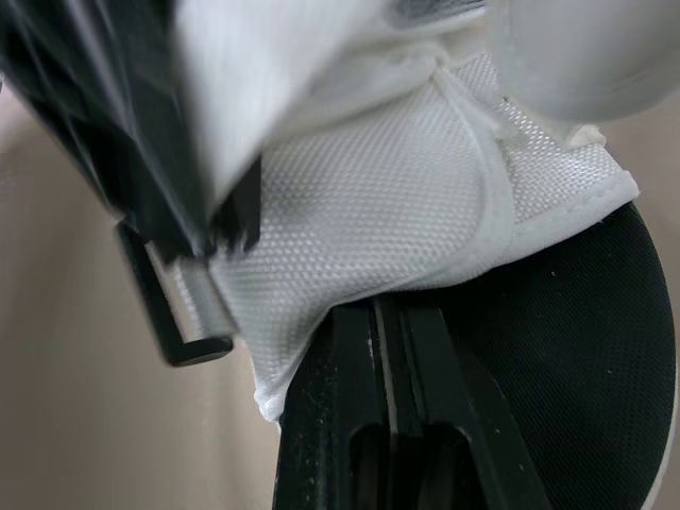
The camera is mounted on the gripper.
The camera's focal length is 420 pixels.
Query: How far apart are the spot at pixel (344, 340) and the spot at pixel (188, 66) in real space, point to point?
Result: The distance is about 4.6 centimetres.
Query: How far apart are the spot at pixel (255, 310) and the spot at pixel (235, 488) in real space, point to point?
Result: The distance is about 6.1 centimetres.
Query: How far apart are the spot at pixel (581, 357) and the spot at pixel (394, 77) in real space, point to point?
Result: The distance is about 7.3 centimetres.
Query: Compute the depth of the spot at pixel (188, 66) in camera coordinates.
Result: It's roughly 5.7 centimetres from the lens.
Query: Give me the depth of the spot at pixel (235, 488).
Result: It's 10.8 centimetres away.
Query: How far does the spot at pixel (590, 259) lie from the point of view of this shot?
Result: 10.2 centimetres or so.
